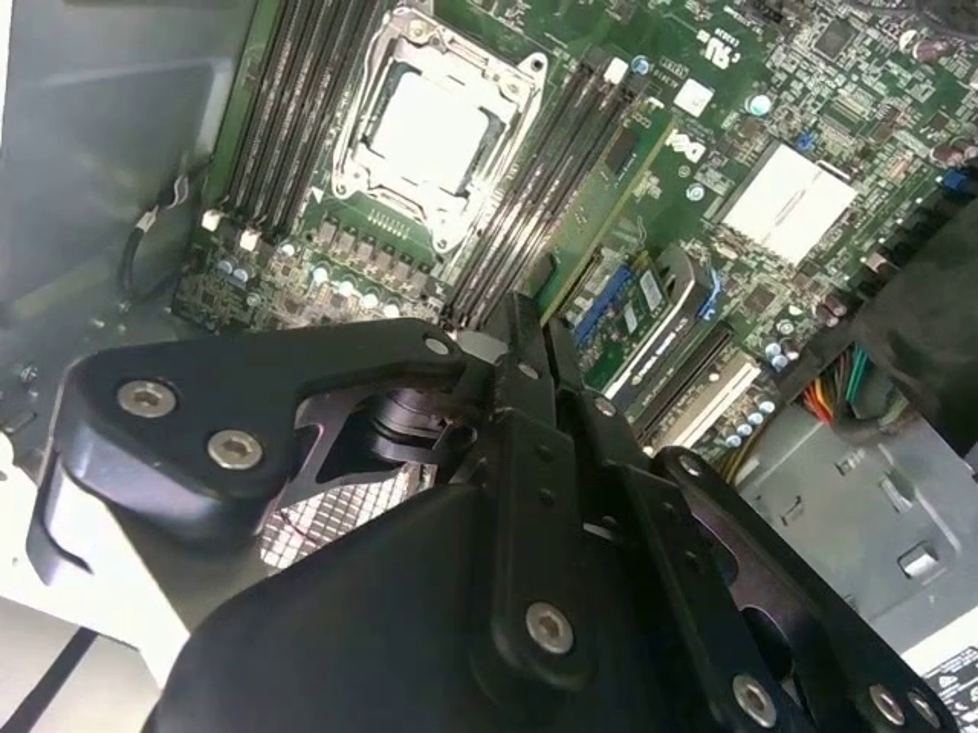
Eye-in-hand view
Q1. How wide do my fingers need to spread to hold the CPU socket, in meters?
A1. 0.078

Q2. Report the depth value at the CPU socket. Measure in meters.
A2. 0.270

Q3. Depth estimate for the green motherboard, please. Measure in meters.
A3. 0.279

